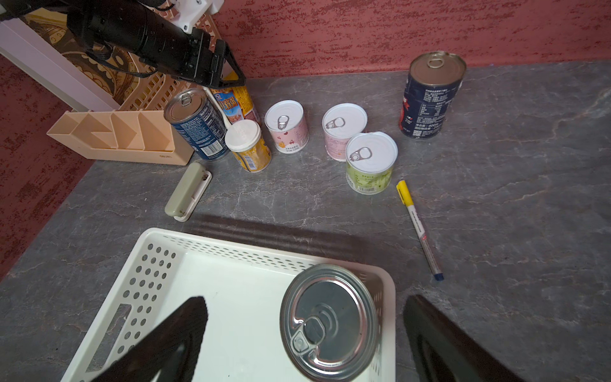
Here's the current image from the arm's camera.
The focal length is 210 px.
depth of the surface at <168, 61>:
29 cm
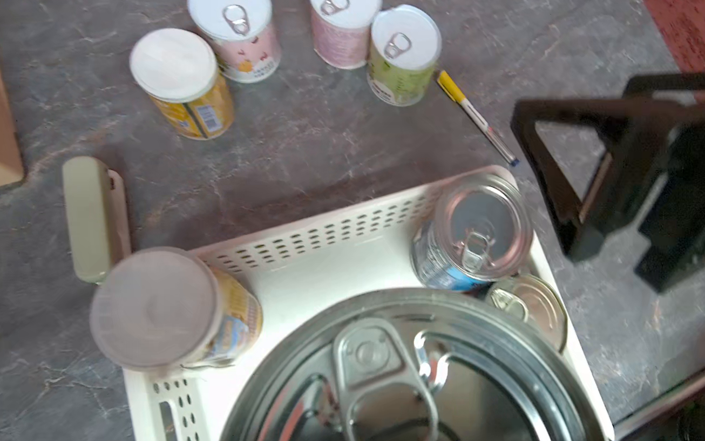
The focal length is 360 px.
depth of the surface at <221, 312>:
23 cm
